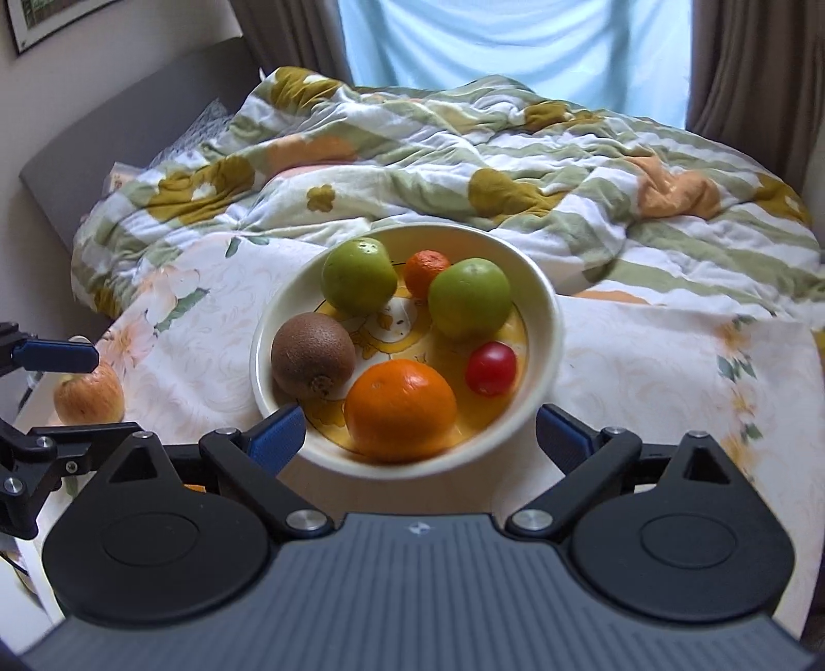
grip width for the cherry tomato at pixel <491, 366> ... 2.7 cm.
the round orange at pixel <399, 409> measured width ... 5.6 cm.
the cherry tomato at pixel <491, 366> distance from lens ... 20.6 cm.
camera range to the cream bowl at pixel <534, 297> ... 23.4 cm.
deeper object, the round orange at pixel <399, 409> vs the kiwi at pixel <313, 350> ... The kiwi.
